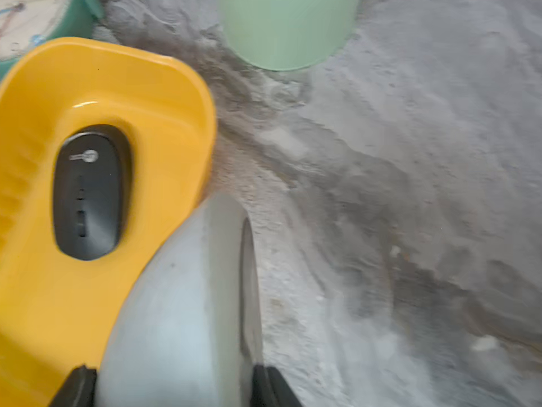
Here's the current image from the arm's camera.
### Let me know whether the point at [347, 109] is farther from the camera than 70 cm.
No.

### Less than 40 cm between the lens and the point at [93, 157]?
Yes.

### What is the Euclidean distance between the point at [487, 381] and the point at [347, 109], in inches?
Roughly 6.7 in.

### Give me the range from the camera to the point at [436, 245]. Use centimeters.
Roughly 26.9 cm.

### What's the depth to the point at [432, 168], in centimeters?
Roughly 28.0 cm.

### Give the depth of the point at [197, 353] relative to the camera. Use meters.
Roughly 0.071 m.

